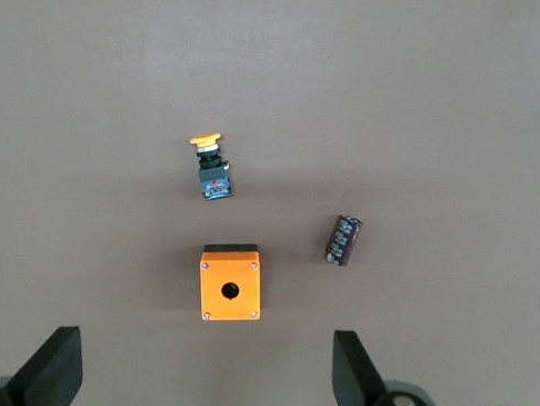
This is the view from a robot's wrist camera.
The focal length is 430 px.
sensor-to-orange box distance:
0.538 m.
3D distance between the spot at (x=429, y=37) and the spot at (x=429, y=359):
0.441 m.
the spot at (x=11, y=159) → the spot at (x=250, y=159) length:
0.310 m.
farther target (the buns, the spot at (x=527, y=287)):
No buns visible.
